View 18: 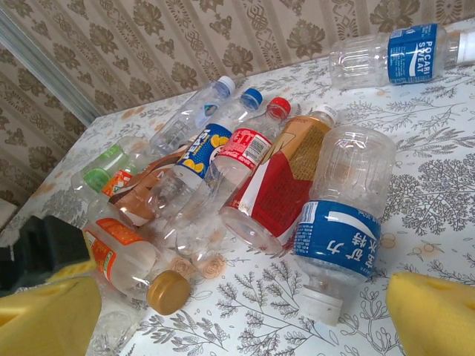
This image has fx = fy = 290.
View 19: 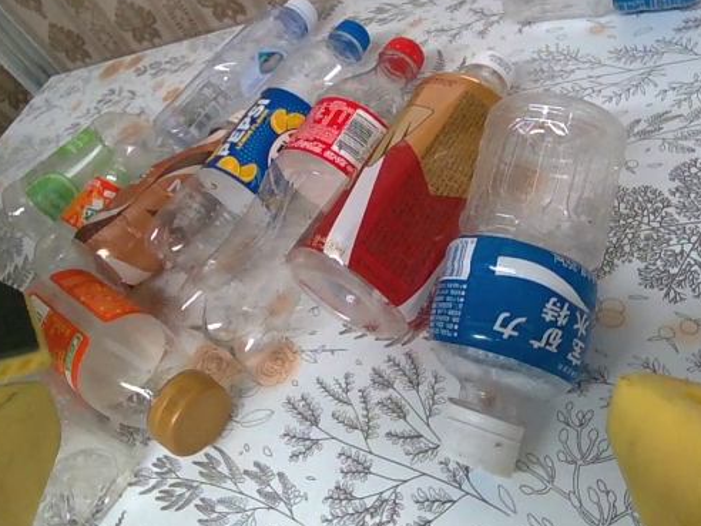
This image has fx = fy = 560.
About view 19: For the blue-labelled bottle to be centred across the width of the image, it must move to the left.
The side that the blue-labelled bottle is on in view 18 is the right.
